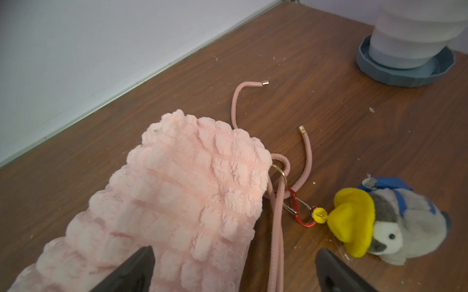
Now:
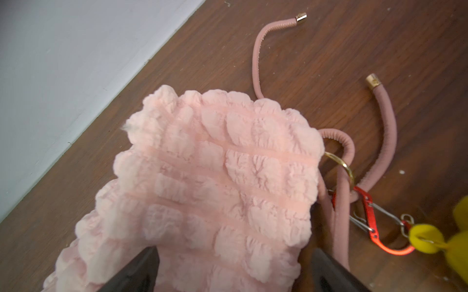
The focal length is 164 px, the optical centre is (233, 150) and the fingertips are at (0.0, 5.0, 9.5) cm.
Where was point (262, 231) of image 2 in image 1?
[233, 208]
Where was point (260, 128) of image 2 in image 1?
[237, 145]
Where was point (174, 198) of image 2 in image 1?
[179, 181]
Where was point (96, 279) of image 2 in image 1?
[119, 228]
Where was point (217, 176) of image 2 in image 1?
[206, 173]
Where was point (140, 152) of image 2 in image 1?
[162, 147]
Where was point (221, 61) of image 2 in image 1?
[208, 97]
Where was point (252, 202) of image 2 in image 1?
[228, 190]
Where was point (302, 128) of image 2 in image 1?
[261, 149]
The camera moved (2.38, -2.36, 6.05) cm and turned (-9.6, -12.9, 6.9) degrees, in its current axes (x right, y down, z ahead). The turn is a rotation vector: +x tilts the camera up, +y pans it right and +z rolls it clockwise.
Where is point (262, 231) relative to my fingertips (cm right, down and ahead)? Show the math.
Match in image 1: (233, 208)
Lens distortion: small
Without the rotation = (233, 208) rotated by (9.6, 12.9, -6.9) degrees = (275, 177)
Shift in y = 177 − 231 = -54 px
Pixels from centre = 177 − 150 = 27 px
Depth = (focal length × move down − pixels from centre × move ahead) / shift = (164 × (-2.36) − 27 × 6.05) / (-54) = (-387.04 − 163.35) / (-54) = -550.39 / (-54) = 10.2 cm
Right of the camera ≈ 1.8 cm
Down from the camera ≈ 4.8 cm
Offset = (right, down, depth) − fingertips = (1.8, 4.8, 10.2) − (0.0, 5.0, 9.5) = (1.8, -0.2, 0.7) cm
If I closed now, would that point be between the fingertips? maybe
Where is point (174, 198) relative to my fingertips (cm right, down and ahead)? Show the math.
Match in image 1: (179, 181)
Lens distortion: small
Without the rotation = (179, 181) rotated by (9.6, 12.9, -6.9) degrees = (221, 156)
Shift in x = 221 − 174 = 47 px
Pixels from centre = 221 − 233 = -12 px
Depth = (focal length × move right − pixels from centre × move ahead) / shift = (164 × 2.38 − (-12) × 6.05) / 47 = (390.32 − (-72.6)) / 47 = 462.92 / 47 = 9.8 cm
Right of the camera ≈ -3.6 cm
Down from the camera ≈ 2.7 cm
Offset = (right, down, depth) − fingertips = (-3.6, 2.7, 9.8) − (0.0, 5.0, 9.5) = (-3.6, -2.3, 0.3) cm
If I closed now, would that point be between the fingertips? no
